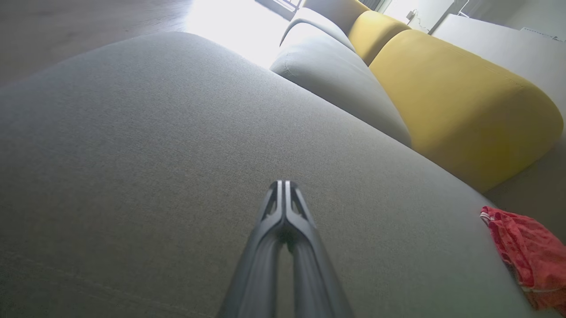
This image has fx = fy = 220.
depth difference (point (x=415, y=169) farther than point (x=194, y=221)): 25.2 cm.
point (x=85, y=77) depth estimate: 22.8 cm.
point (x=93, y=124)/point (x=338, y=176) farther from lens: Point (x=338, y=176).
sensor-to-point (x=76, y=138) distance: 17.6 cm.
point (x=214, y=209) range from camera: 19.3 cm.
